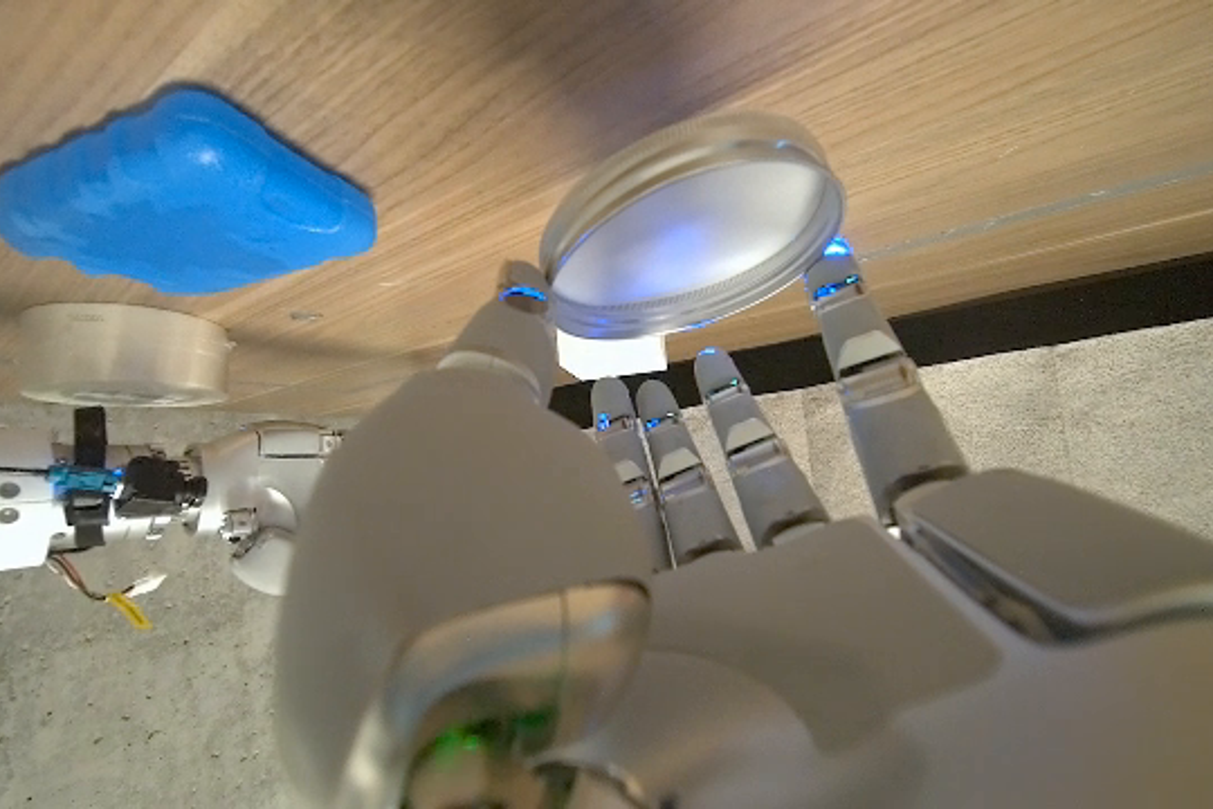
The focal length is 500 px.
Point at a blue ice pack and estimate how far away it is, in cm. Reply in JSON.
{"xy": [176, 192], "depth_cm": 17.6}
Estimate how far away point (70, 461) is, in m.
0.286
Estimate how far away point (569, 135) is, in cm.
20.6
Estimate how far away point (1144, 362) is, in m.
0.431
